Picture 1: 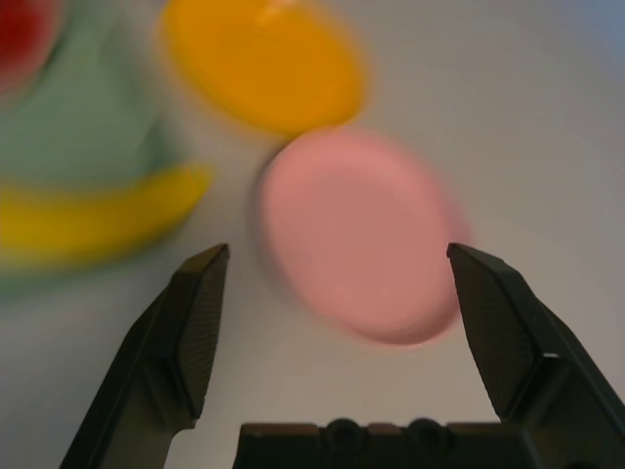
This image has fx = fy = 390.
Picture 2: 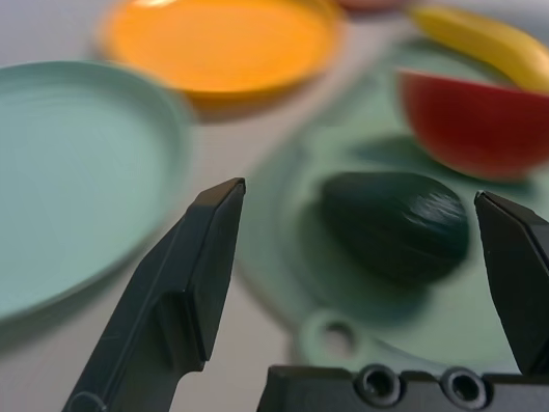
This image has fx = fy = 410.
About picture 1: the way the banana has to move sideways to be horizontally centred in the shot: right.
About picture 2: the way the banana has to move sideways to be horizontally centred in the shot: left.
